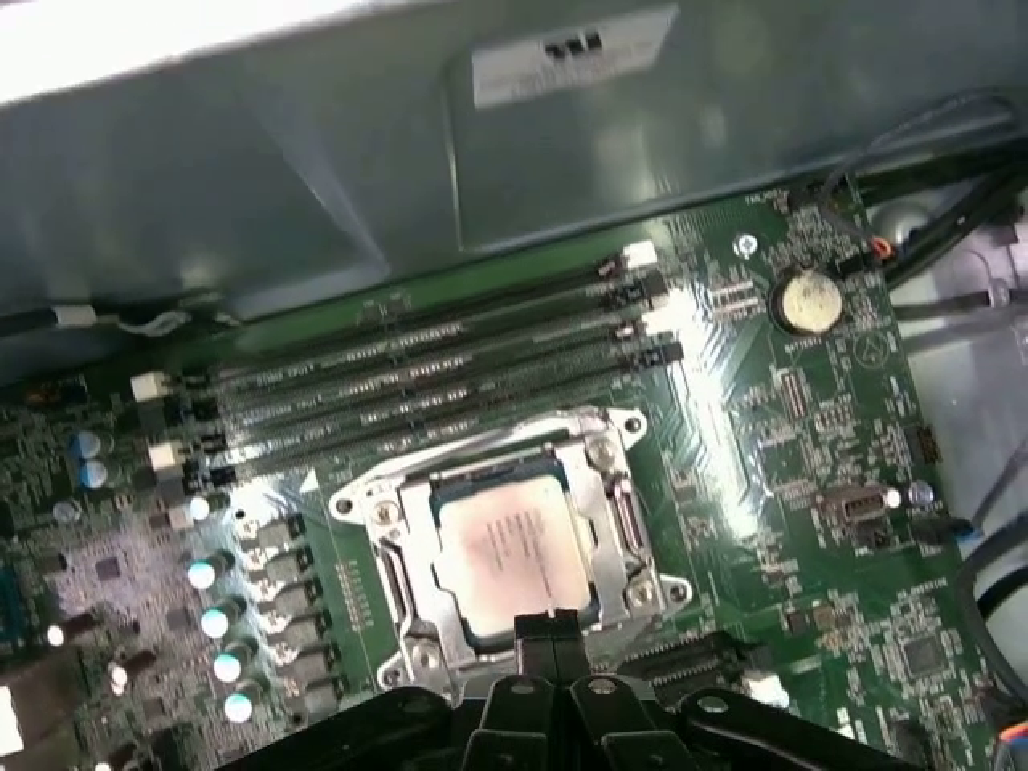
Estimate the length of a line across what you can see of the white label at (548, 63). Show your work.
Physical size ≈ 3.0 cm
Endpoints: (474, 82), (668, 34)
Size in pixels = √((668 - 474)² + (82 - 34)²) = 200 px
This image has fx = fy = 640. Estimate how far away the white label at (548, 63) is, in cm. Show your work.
Distance = focal length · physical size / size in pixels = 640 · 3.0 / 200 = 9.6 cm
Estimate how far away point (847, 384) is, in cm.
21.0
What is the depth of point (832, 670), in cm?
20.7
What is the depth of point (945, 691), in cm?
20.9
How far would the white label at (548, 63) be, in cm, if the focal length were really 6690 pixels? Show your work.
Distance = focal length · physical size / size in pixels = 6690 · 3.0 / 200 = 100.3 cm
